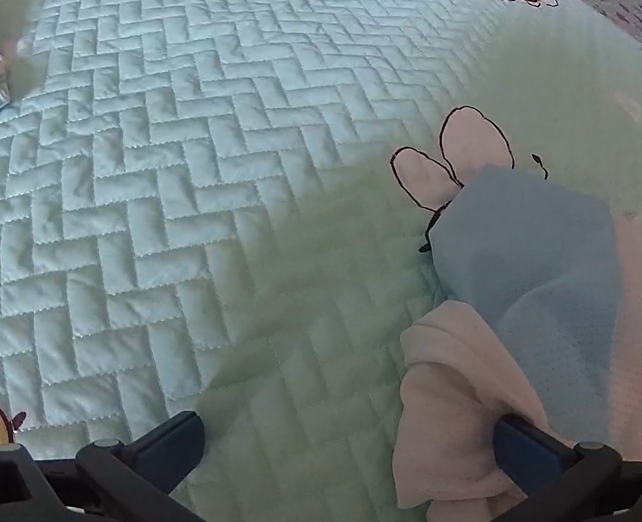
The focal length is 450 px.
Is the point at <220, 470> less than 200 mm out from the lens? Return a boolean. true
Can you tell me which is farther away, the point at <558, 342> or the point at <226, 328>? Reply in plain English. The point at <226, 328> is further away.
How far does the point at <277, 410> sit from the point at <590, 249>? Reply in plain English. It comes to 143 mm.
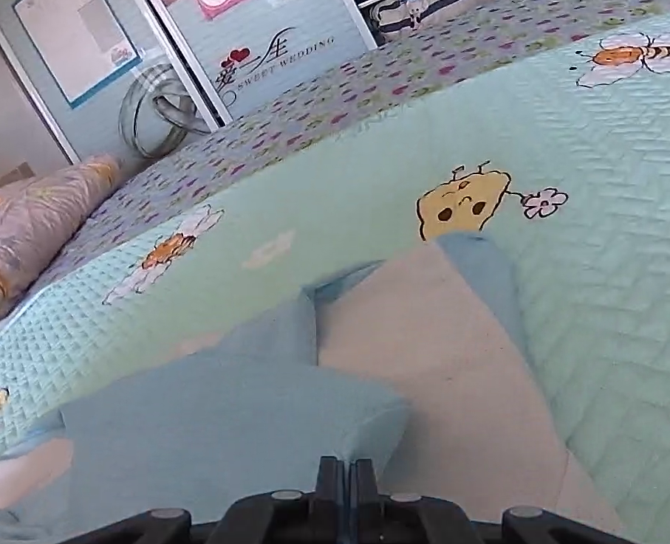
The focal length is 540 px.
Is the point at <390, 4> less than 1200 mm out from the lens? Return a boolean. false
Can you tell me which is farther away, the point at <197, 180> or the point at <89, 152>? Reply in plain English. The point at <89, 152> is further away.
How far does the point at <55, 215> sit from the point at <89, 329>? Reply in plain English. It comes to 798 mm.
